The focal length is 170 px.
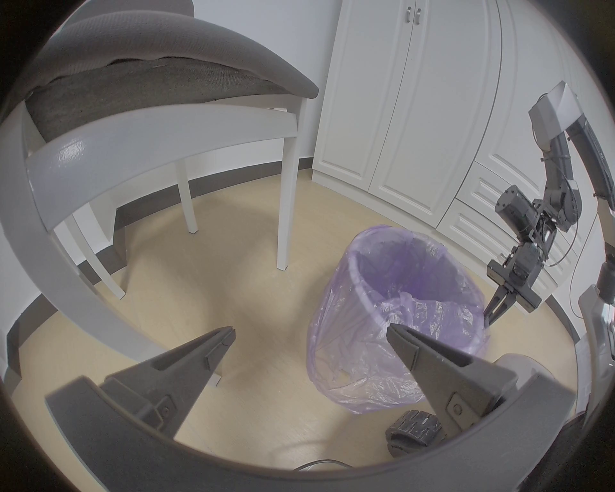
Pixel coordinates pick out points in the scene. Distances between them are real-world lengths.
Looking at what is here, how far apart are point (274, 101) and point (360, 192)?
0.76m

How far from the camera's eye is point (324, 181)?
39.70 inches

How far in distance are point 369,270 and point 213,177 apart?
0.86 meters

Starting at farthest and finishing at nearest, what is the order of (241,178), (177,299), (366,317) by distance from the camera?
(241,178), (177,299), (366,317)

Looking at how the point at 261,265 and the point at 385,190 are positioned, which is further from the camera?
the point at 385,190

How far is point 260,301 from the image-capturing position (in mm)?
391

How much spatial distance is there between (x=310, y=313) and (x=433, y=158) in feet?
2.58

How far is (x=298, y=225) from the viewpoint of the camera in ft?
2.16

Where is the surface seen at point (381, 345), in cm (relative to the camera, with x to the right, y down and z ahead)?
(7.1, 9.4, 13.5)

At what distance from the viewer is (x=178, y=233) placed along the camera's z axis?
0.52 m

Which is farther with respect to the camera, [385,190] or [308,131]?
[308,131]

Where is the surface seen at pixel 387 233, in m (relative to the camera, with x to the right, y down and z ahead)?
(0.139, -0.023, 0.269)

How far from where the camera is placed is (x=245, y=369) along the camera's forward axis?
269 mm

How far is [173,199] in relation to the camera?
25.06 inches

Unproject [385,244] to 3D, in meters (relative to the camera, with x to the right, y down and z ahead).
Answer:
(0.133, -0.004, 0.265)

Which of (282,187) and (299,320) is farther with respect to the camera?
(299,320)

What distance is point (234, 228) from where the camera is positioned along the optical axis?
0.58 m

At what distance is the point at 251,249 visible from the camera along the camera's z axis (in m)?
0.52

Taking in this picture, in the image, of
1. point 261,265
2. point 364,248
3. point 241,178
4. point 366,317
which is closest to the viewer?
point 366,317

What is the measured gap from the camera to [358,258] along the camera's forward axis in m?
0.22

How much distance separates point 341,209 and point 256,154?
1.942ft

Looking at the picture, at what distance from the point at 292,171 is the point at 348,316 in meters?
0.26

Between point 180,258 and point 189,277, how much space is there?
9.1cm
